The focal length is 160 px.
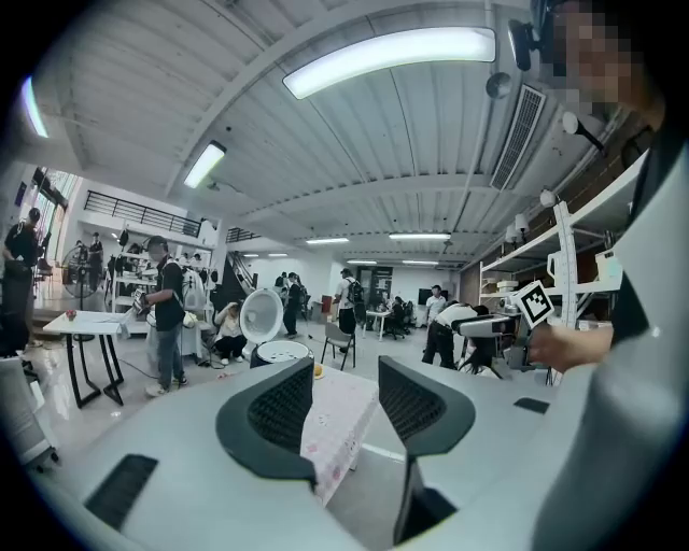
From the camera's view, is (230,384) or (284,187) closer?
(230,384)

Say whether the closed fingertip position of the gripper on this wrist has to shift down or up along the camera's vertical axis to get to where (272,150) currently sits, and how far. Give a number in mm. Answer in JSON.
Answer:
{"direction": "up", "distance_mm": 1698}

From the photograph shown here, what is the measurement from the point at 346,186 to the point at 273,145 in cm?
122.2

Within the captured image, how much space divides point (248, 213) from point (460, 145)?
4.354 metres

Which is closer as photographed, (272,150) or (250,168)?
(272,150)

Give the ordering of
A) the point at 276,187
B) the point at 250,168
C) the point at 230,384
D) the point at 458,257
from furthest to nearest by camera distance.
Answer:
the point at 458,257 > the point at 276,187 > the point at 250,168 > the point at 230,384

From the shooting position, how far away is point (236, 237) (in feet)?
15.424

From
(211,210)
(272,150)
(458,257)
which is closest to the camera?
(272,150)

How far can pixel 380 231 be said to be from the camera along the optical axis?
13.680 ft

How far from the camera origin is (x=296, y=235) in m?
4.749

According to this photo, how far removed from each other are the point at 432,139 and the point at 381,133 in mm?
546

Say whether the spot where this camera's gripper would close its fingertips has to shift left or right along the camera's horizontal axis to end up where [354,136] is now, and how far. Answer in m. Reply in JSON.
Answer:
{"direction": "right", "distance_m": 0.120}

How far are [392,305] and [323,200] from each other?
11.381 feet

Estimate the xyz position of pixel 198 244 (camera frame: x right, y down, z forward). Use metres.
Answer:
(-3.091, -0.743, 2.798)

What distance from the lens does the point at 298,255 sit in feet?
16.545

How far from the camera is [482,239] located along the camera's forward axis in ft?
10.859

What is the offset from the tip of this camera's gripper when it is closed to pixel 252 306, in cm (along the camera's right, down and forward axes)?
(-42.1, 6.9, 57.7)

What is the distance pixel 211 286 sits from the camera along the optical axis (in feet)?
9.224

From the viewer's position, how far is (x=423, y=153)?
1.520 metres

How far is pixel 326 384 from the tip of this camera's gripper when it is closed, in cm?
87.1

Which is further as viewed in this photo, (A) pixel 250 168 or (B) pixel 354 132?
(A) pixel 250 168

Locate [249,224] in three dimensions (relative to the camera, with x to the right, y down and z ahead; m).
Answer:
(-2.501, -1.472, 3.901)

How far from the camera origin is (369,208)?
3044mm

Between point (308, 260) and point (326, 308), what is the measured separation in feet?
5.466

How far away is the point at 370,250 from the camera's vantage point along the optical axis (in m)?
5.227

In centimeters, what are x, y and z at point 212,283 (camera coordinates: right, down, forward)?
(-267.5, 8.6, 284.3)

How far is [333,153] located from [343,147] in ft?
0.590
